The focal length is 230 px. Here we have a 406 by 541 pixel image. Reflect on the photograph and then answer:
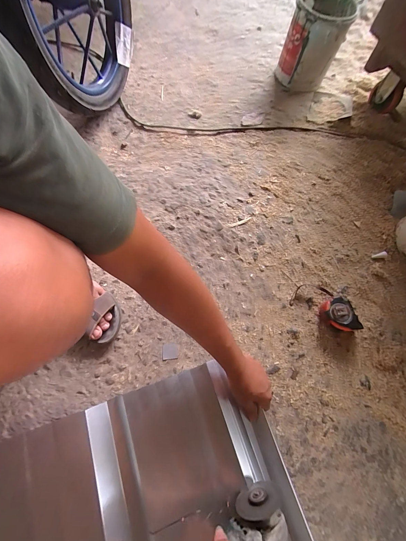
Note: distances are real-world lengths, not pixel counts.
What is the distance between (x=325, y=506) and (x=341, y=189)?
0.731 m

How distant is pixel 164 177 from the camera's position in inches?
26.91

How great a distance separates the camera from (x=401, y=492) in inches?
17.08

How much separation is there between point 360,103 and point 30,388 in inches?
48.07

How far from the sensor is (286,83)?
0.802 metres

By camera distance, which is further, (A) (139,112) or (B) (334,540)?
(A) (139,112)

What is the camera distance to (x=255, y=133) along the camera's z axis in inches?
28.87

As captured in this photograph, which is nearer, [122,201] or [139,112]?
[122,201]

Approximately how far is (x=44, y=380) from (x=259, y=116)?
0.947 metres

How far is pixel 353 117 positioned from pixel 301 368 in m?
0.792

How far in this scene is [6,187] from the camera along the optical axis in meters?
0.142

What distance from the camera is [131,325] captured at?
534 millimetres

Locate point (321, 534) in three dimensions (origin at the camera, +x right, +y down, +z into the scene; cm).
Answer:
(21.4, 47.8, 41.6)

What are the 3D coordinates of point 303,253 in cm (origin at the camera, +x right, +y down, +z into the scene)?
(26.3, -4.4, 59.9)

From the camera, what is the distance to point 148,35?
961 millimetres

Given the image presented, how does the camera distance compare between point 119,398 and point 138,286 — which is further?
point 119,398

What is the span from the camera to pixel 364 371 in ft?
1.658

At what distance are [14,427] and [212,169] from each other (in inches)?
30.48

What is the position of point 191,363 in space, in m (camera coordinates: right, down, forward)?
(-0.025, 0.206, 0.506)

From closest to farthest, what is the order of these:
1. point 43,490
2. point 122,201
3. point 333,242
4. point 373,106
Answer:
point 122,201
point 43,490
point 333,242
point 373,106

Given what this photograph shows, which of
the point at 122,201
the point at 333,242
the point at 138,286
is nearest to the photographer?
the point at 122,201

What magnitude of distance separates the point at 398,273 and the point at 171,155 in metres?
0.707

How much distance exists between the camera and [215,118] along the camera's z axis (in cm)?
77.5
